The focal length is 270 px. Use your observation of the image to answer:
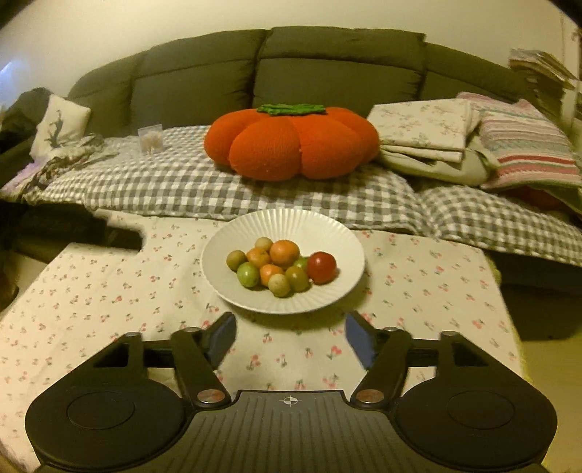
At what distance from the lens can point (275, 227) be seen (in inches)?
16.81

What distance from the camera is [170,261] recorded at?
15.61 inches

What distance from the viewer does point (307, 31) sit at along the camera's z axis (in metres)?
0.769

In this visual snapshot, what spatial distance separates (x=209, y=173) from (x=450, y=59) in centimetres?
93.8

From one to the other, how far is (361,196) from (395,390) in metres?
0.446

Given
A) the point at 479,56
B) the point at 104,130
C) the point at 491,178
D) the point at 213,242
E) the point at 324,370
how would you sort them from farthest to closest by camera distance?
the point at 104,130 → the point at 479,56 → the point at 491,178 → the point at 213,242 → the point at 324,370

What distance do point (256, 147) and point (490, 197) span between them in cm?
50.7

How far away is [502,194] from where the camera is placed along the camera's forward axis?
0.490 metres

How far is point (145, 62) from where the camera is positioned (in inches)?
34.81

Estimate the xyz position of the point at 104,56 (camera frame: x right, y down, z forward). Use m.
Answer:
(-1.036, -1.075, 0.927)

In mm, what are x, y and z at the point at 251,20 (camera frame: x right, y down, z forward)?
(-177, -991, 837)

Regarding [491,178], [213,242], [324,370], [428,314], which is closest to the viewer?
[324,370]

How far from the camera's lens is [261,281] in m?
0.334

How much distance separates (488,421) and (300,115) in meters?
0.540

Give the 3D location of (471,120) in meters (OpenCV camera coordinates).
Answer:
(0.436, -0.317, 0.496)

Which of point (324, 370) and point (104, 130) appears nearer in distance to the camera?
point (324, 370)

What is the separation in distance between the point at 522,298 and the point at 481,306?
34.5 cm

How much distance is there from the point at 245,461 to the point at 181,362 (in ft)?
0.134

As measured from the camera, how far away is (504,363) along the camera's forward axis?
0.236m

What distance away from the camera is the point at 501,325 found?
277 millimetres

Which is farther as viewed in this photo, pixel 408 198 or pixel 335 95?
pixel 335 95

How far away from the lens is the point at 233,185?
490 mm

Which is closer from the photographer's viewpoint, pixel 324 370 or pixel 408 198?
pixel 324 370
